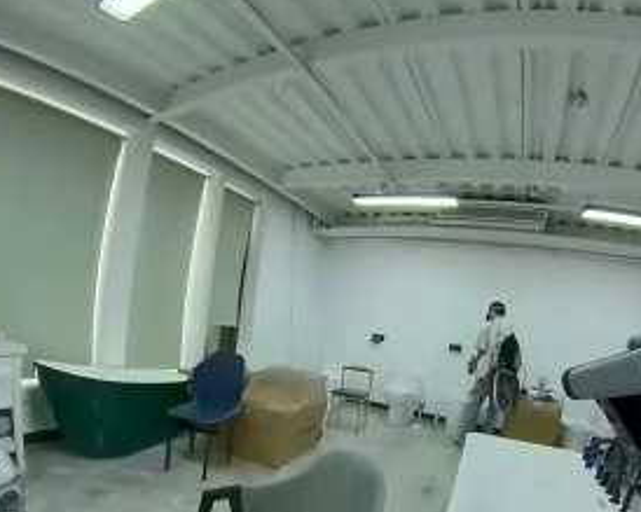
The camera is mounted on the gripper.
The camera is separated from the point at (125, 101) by 281.1cm.
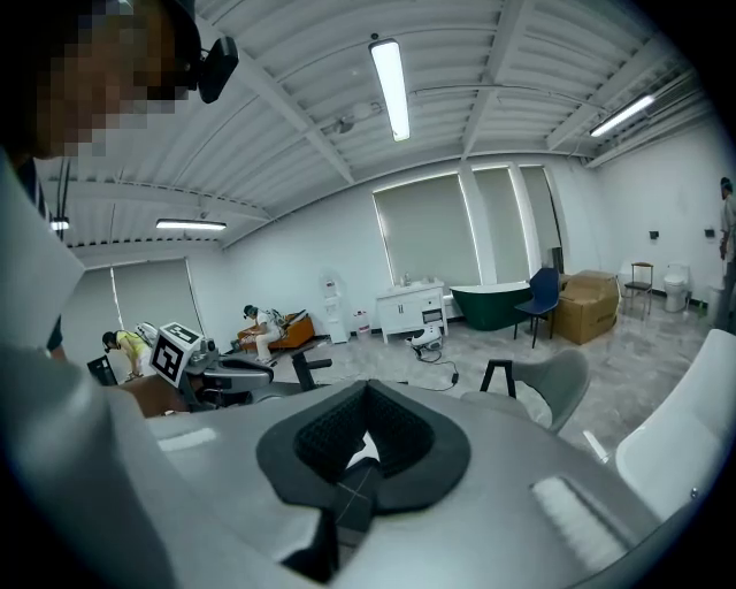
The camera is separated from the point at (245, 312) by 282.6cm.
